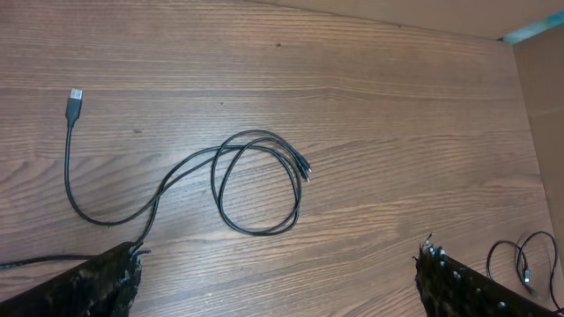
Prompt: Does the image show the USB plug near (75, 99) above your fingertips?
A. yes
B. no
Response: A

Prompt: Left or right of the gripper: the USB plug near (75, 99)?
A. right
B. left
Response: B

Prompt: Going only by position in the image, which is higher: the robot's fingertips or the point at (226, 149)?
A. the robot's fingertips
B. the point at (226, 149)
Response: B

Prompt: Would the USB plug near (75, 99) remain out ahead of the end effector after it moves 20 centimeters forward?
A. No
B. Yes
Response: B

